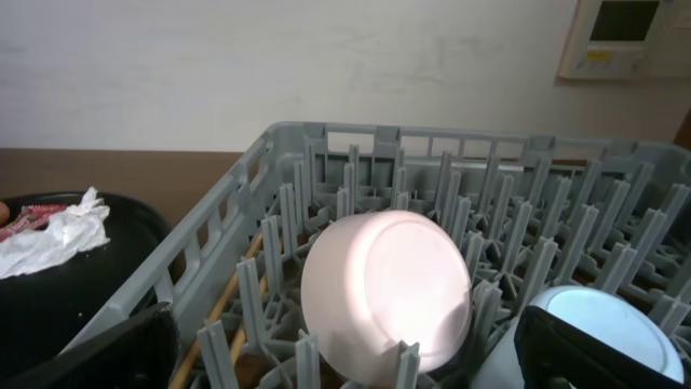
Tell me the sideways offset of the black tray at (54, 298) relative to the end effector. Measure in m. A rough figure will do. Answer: The off-center distance of the black tray at (54, 298) from the gripper centerline is 0.27 metres to the left.
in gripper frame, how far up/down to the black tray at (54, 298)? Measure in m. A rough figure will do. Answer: The up/down offset of the black tray at (54, 298) from the tool axis, in the gripper's frame, is 0.15 metres down.
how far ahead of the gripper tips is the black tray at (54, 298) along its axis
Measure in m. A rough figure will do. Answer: The axial distance from the jaws to the black tray at (54, 298) is 0.18 metres.
